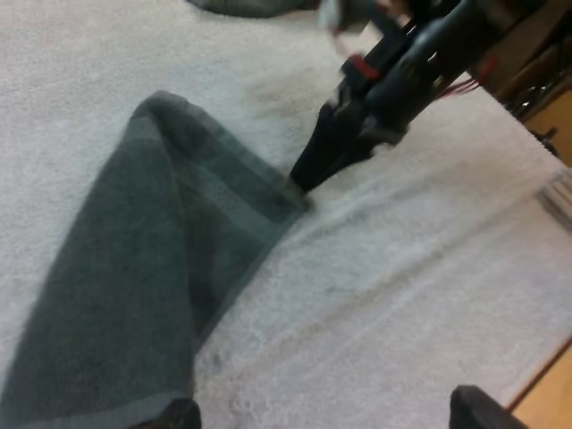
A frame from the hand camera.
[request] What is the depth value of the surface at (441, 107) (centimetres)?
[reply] 60.6cm
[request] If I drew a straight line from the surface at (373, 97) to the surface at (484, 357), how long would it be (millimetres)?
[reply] 224mm
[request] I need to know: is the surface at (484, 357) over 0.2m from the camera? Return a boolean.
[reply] true
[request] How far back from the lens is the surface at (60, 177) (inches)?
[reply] 16.4in
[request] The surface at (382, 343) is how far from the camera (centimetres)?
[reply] 41.2cm
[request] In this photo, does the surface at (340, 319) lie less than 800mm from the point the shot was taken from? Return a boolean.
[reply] true
